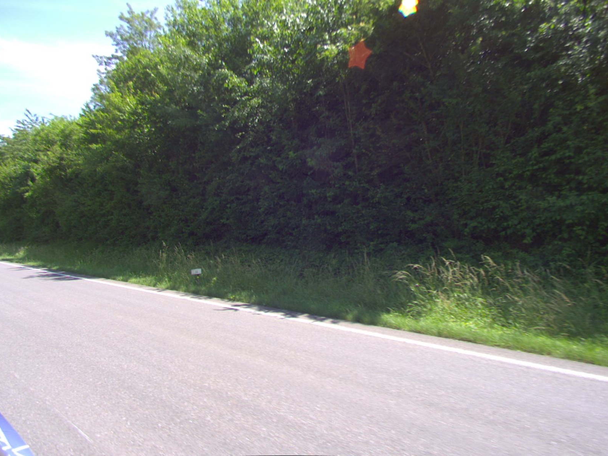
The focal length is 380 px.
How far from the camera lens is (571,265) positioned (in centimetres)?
811

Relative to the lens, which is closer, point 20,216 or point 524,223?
point 524,223

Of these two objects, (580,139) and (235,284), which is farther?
(235,284)

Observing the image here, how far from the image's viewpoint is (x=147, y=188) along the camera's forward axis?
1804cm

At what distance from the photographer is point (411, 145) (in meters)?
11.8

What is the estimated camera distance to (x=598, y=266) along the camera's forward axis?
315 inches

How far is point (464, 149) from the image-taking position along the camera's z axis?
10.0 meters

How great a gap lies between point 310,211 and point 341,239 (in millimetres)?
1410

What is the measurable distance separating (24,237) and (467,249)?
42.1m

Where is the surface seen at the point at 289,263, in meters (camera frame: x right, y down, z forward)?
(-0.50, 1.14, 12.57)

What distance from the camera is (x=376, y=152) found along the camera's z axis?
1154 cm

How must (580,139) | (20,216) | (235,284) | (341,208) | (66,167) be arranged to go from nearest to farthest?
(580,139)
(235,284)
(341,208)
(66,167)
(20,216)

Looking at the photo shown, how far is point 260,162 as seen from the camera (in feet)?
45.2

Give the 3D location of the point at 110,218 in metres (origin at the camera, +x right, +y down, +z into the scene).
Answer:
(-11.89, -0.57, 22.82)

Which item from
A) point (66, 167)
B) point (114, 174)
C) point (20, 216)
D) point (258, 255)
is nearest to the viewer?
point (258, 255)

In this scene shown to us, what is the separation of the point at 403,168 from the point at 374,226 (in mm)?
2472

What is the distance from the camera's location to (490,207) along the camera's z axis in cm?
934

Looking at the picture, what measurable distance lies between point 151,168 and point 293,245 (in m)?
10.2

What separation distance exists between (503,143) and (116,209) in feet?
66.1

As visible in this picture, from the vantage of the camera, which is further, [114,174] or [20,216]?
[20,216]

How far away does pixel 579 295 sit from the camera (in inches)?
282

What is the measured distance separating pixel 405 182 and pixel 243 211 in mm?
6057

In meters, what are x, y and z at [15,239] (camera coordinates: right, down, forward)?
(-29.37, 1.10, 37.50)
